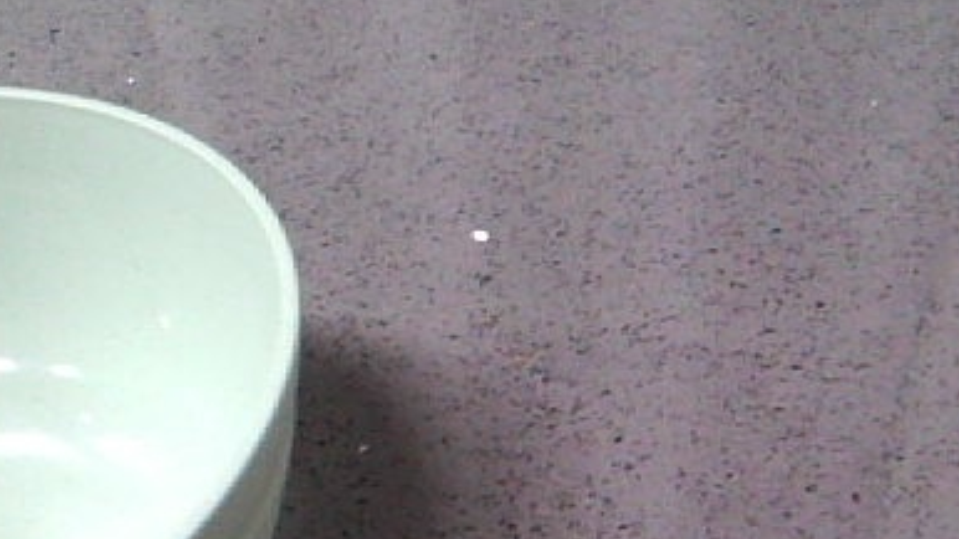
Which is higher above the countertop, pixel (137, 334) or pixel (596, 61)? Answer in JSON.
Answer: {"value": "pixel (137, 334)"}
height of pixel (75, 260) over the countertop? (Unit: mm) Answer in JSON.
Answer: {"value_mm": 57}
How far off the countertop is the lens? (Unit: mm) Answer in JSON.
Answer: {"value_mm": 241}
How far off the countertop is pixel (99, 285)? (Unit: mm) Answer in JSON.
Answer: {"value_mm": 52}
